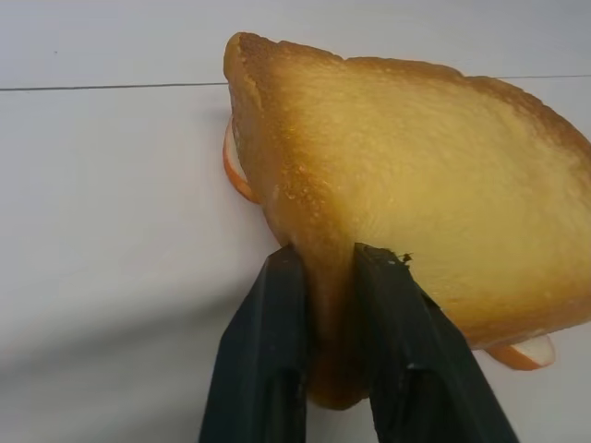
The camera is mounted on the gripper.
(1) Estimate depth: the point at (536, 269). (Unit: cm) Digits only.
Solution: 11.0
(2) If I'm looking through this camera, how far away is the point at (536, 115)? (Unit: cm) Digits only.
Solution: 15.5
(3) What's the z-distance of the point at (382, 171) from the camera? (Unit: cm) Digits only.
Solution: 10.6
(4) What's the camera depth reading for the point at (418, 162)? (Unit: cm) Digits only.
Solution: 11.3
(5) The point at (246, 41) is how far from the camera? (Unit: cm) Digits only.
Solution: 12.6
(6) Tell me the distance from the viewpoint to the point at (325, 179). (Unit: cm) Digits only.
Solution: 9.6
